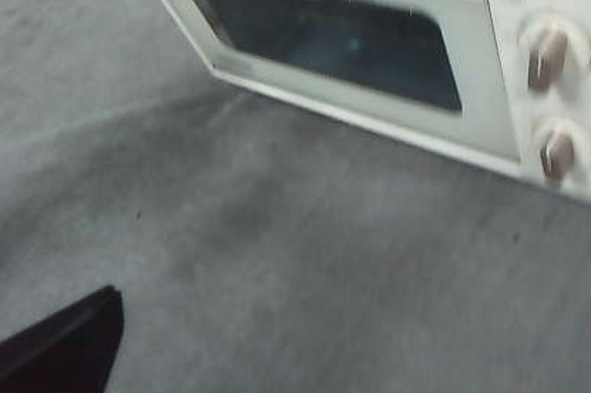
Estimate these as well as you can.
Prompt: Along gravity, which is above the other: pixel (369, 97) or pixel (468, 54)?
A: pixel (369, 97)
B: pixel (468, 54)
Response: B

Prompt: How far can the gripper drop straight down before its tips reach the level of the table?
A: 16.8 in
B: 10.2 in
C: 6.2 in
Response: B

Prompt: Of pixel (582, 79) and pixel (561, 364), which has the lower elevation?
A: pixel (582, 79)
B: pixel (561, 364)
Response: B

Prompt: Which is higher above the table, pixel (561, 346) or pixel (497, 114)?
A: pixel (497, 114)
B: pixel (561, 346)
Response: A

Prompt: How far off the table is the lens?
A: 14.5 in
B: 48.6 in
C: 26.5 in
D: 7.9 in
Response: A

